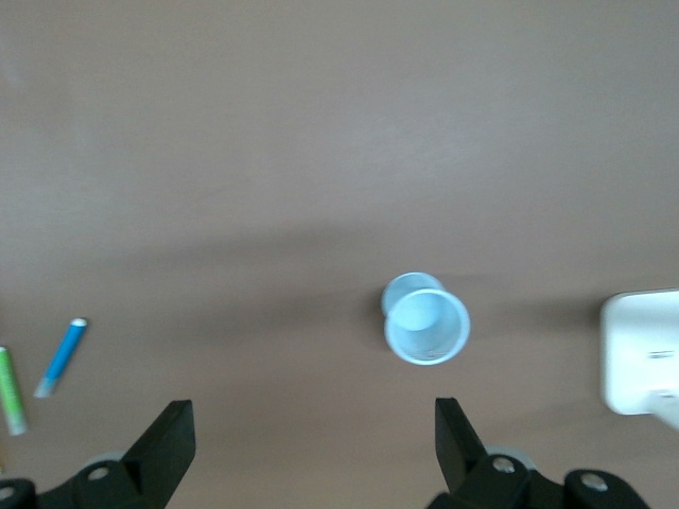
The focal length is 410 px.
am i left of the blue cup @ (428, 323)
Format: JSON
=> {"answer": true}
Would the gripper still be short of the blue cup @ (428, 323) after advancing 10 in in the direction it points? Format: JSON
=> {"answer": true}
